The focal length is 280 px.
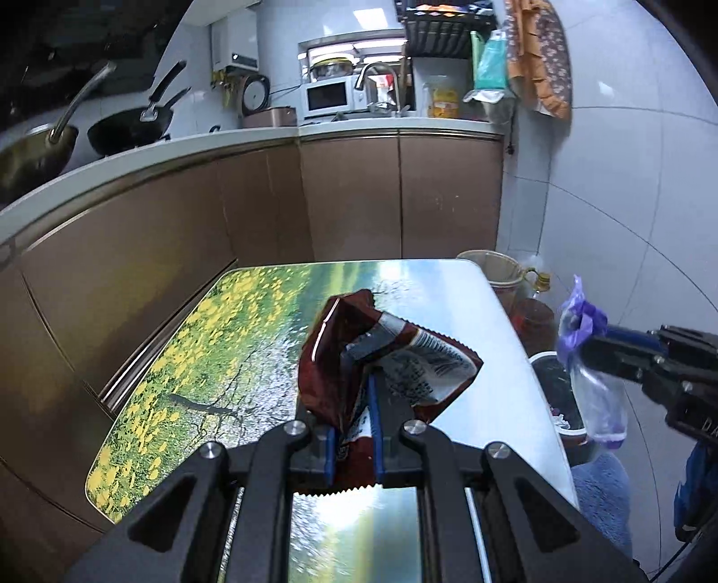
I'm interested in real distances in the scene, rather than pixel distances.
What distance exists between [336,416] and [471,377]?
72mm

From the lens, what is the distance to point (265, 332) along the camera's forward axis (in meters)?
0.425

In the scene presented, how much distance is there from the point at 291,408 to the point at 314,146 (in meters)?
1.142

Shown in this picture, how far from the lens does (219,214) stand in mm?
674

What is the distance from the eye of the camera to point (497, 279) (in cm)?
101.8

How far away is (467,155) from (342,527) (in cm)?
123.3

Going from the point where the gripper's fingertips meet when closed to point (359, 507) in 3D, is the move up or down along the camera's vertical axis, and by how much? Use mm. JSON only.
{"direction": "down", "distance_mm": 151}

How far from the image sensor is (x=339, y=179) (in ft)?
3.790

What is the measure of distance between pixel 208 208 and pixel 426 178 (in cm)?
87.3

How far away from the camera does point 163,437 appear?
25.7cm

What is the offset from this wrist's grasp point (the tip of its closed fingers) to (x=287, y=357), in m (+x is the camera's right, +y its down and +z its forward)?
(-0.095, 0.043, 0.242)

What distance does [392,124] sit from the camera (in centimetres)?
96.7

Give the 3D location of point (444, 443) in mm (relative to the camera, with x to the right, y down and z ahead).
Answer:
(26, 41, 70)

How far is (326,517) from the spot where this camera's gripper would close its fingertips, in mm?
172

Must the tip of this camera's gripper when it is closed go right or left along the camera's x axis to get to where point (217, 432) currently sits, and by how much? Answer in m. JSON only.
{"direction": "left", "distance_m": 0.163}

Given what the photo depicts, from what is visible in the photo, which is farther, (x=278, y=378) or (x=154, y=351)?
(x=154, y=351)

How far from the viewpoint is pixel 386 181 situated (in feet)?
3.678

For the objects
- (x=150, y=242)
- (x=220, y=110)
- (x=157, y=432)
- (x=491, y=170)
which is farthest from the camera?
(x=220, y=110)

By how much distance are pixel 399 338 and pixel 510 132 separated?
111.2 cm

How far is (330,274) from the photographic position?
1.845ft

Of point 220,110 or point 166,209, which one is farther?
point 220,110

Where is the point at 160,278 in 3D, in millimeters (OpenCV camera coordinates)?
(-428, -51, 496)

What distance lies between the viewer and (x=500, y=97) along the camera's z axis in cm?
63.6

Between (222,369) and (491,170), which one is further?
(491,170)

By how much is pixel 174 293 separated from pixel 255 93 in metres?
1.459

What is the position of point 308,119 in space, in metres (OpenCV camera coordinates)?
(-0.301, -1.158, 1.462)

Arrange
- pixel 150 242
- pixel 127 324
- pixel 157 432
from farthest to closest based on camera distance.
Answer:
pixel 150 242, pixel 127 324, pixel 157 432
